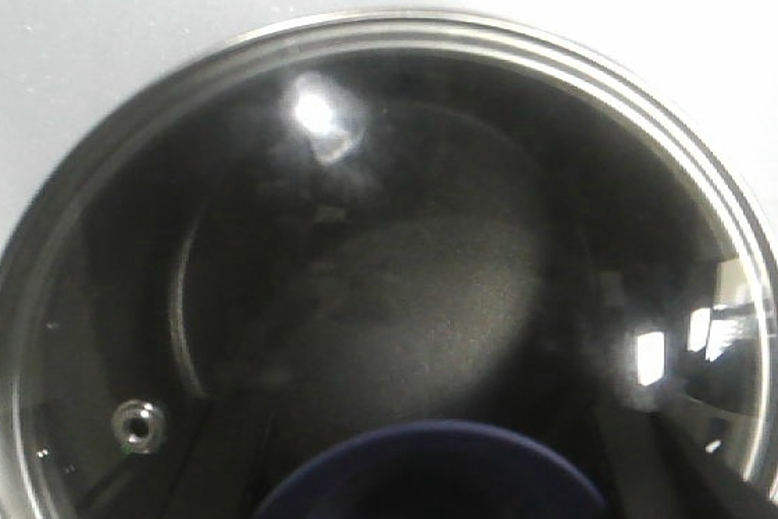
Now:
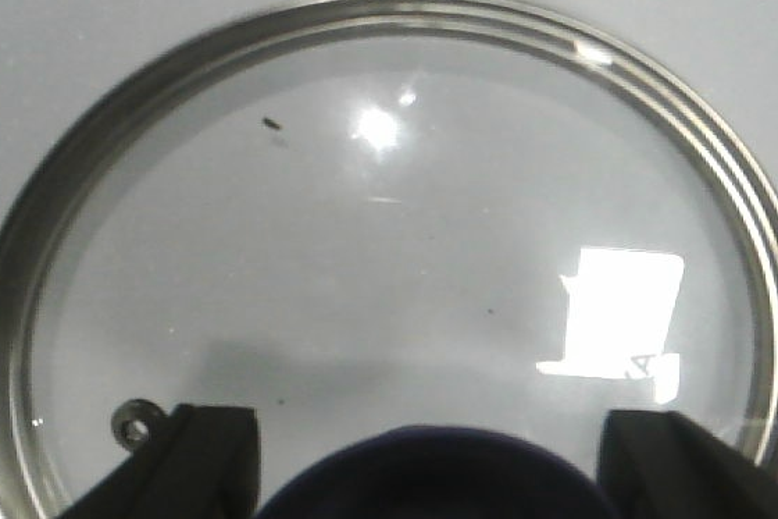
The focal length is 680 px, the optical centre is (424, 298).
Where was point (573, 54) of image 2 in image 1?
out of view
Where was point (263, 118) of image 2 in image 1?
out of view
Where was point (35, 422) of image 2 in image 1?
out of view
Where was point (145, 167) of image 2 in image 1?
out of view
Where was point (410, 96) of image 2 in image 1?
out of view
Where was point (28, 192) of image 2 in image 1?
out of view
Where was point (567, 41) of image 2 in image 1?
out of view
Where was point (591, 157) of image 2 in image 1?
out of view
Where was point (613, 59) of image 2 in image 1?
out of view
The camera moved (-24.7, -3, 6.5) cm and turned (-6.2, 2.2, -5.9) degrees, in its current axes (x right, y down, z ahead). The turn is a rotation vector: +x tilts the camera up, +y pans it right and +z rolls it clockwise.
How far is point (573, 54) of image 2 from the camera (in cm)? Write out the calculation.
Match in image 1: out of view, so can't triangulate
Depth by eye: about 12.9 cm
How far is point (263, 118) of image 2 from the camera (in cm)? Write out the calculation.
Match in image 1: out of view, so can't triangulate
Depth by eye: about 12.9 cm
